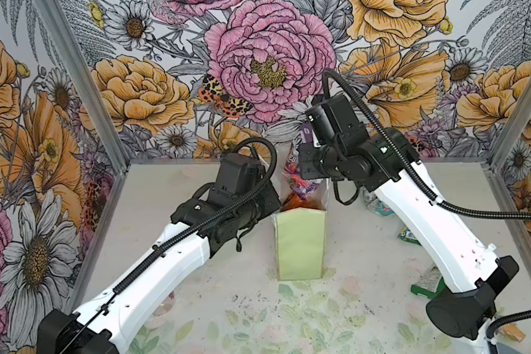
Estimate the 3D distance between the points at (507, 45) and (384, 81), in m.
0.31
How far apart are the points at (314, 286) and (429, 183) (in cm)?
51.3
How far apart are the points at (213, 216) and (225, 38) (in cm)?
58.2
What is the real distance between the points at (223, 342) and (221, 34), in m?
0.73
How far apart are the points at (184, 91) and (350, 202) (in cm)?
67.6
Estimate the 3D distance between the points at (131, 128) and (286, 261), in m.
0.66
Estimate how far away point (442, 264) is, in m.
0.54
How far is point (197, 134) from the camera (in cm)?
120.2
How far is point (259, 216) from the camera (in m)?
0.71
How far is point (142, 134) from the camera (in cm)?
120.5
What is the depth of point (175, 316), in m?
0.92
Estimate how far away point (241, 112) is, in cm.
114.1
